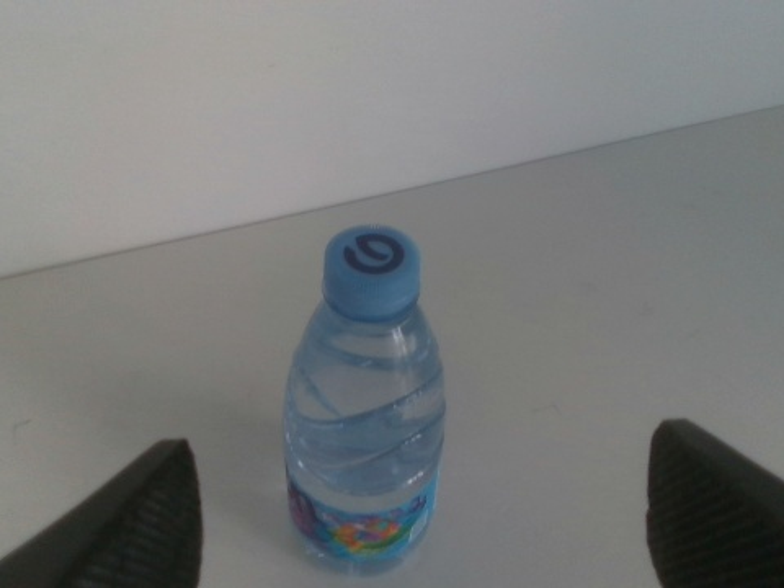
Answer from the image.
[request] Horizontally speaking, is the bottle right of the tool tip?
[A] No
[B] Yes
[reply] [A]
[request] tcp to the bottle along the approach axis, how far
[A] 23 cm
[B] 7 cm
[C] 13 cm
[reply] [C]
